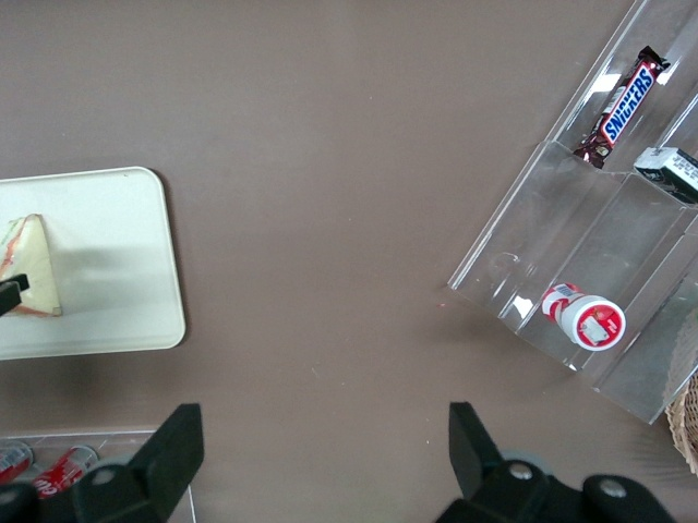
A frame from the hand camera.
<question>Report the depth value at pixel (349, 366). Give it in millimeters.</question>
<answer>Approx. 628 millimeters.</answer>
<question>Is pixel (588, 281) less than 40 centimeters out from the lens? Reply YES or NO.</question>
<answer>NO.</answer>
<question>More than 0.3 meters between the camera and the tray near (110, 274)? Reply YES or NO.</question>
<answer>YES.</answer>
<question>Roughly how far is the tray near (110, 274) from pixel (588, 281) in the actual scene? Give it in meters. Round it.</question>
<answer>Approx. 0.66 meters.</answer>
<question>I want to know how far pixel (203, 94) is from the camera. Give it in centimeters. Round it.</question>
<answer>Approx. 57 centimeters.</answer>
